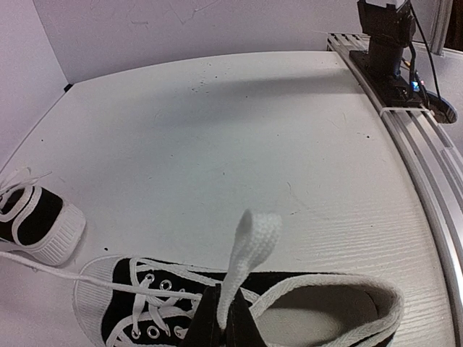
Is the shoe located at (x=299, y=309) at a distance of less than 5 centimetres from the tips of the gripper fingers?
no
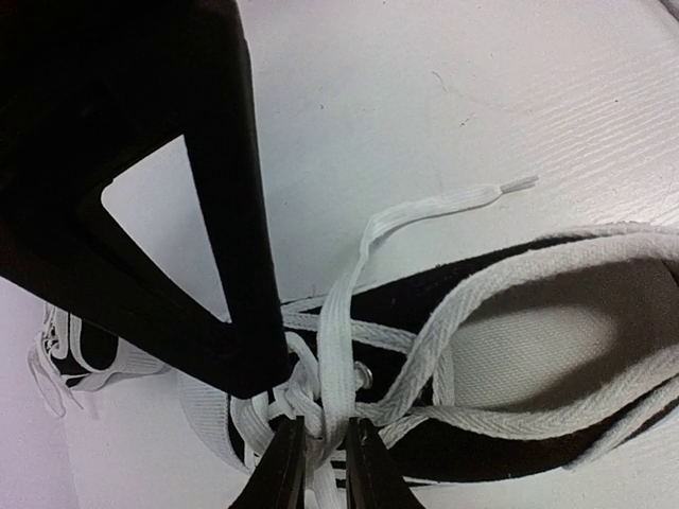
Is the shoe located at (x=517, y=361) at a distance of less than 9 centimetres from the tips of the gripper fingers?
yes
